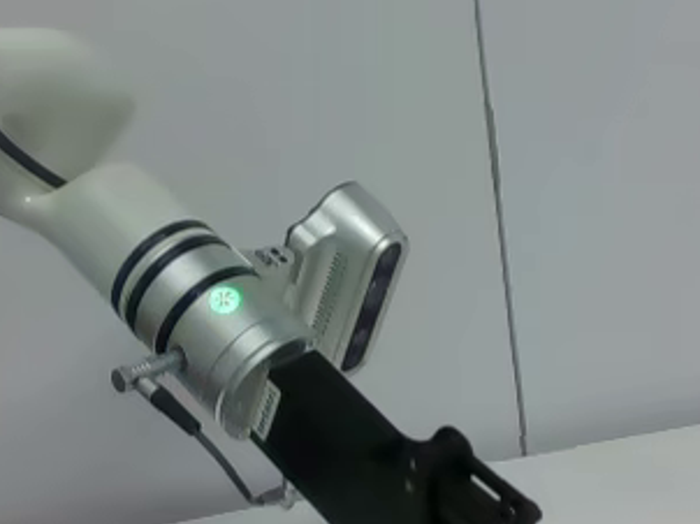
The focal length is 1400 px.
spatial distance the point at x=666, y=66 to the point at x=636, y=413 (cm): 23.1
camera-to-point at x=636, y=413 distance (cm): 94.7
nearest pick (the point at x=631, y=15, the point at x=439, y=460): point at x=439, y=460
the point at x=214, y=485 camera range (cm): 88.0
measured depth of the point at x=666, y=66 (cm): 92.9
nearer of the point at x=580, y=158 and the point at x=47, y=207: point at x=47, y=207
